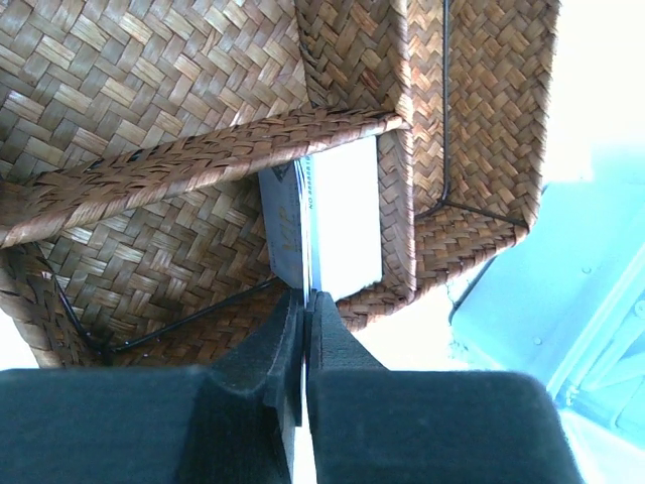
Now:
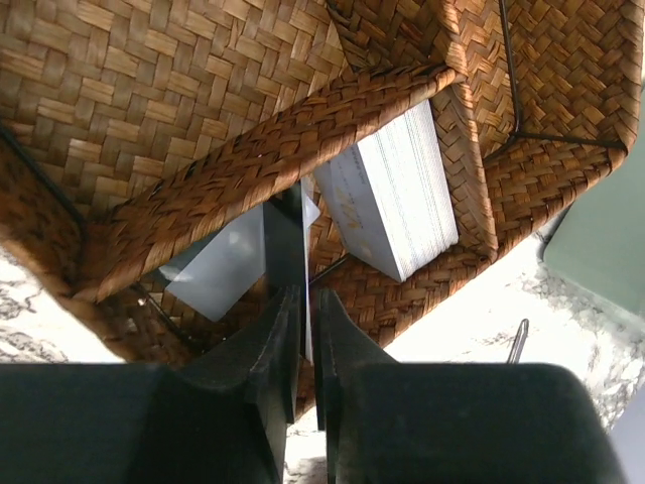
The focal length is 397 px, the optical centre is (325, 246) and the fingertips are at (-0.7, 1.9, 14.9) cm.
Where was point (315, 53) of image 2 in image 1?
[281, 82]
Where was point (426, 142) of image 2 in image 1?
[369, 175]
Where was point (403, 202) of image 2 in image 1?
[339, 227]
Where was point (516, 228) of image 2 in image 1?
[433, 277]
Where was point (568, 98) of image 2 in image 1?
[488, 177]
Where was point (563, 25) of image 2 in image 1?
[490, 116]
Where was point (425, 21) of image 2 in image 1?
[383, 73]
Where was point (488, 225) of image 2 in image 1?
[410, 266]
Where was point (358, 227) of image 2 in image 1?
[292, 249]
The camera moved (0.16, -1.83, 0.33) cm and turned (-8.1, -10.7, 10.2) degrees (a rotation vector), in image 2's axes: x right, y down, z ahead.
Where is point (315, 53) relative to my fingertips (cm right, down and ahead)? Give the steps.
Match in image 1: (281, 82)
Lens distortion: small
Without the rotation = (281, 82) rotated by (8.1, 10.7, -10.2) degrees = (319, 19)
Shift in y = 19 - 53 = -34 px
Pixels from centre = 19 - 246 = -227 px
Depth = (focal length × move down - pixels from centre × move ahead) / shift = (397 × (-1.83) - (-227) × 0.33) / (-34) = (-726.51 - (-74.91)) / (-34) = -651.6 / (-34) = 19.2 cm
Right of the camera = (x - centre x) × depth / focal length = (315 - 325) × 19.2 / 397 = -0.5 cm
Down from the camera = (y - centre y) × depth / focal length = (53 - 246) × 19.2 / 397 = -9.3 cm
Offset = (right, down, depth) - fingertips = (-0.5, -9.3, 19.2) - (-0.7, 1.9, 14.9) = (0.2, -11.2, 4.3) cm
Between the fingers? no
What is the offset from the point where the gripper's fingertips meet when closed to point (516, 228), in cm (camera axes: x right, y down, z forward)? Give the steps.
Match in image 1: (433, 277)
Lens distortion: small
Without the rotation = (433, 277) rotated by (8.1, 10.7, -10.2) degrees = (517, 193)
Shift in y = 193 - 228 = -35 px
Pixels from centre = 193 - 246 = -53 px
Depth = (focal length × move down - pixels from centre × move ahead) / shift = (397 × (-1.83) - (-53) × 0.33) / (-35) = (-726.51 - (-17.49)) / (-35) = -709.02 / (-35) = 20.3 cm
Right of the camera = (x - centre x) × depth / focal length = (516 - 325) × 20.3 / 397 = 9.8 cm
Down from the camera = (y - centre y) × depth / focal length = (228 - 246) × 20.3 / 397 = -0.9 cm
Offset = (right, down, depth) - fingertips = (9.8, -0.9, 20.3) - (-0.7, 1.9, 14.9) = (10.5, -2.8, 5.4) cm
Between the fingers? no
